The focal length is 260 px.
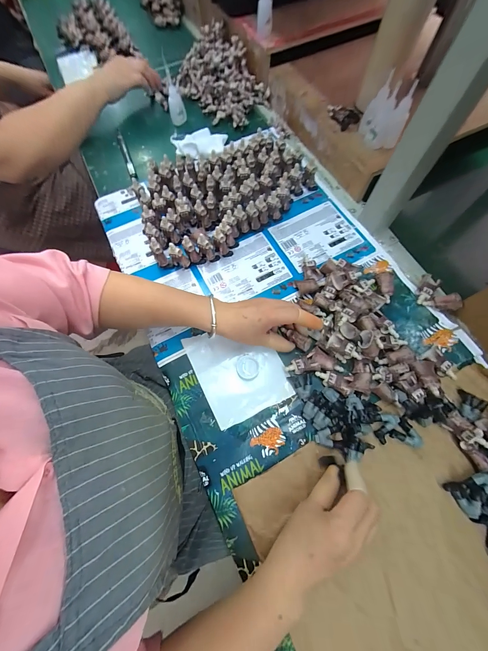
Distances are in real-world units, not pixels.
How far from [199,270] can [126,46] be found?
0.72 meters

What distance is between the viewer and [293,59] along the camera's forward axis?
536mm

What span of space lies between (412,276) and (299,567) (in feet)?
1.39

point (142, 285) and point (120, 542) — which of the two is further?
point (142, 285)

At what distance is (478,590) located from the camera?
0.930 feet

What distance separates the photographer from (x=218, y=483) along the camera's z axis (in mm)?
326

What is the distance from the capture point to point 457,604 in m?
0.28

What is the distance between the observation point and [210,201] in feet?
1.44

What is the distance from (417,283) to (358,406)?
0.763 ft

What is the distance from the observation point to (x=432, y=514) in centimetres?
30.7

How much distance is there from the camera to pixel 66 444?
18.7 centimetres

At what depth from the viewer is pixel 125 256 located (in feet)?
1.49

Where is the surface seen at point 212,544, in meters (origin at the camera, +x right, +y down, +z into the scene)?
(-0.050, 0.346, 0.403)

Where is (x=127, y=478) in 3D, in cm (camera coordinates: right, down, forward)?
(-9.6, 12.5, 20.8)

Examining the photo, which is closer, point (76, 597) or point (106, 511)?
point (76, 597)

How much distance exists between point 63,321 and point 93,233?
1.928 feet

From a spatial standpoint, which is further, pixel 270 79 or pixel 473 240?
pixel 473 240

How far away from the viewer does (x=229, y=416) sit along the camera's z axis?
13.97 inches

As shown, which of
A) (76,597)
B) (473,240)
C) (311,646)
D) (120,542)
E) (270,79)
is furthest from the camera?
(473,240)

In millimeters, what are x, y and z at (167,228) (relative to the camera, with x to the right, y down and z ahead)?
(-128, -162, 427)

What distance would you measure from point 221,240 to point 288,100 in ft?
1.14

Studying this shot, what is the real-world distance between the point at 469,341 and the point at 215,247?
409mm

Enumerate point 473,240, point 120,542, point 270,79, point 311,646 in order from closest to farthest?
point 120,542, point 311,646, point 270,79, point 473,240
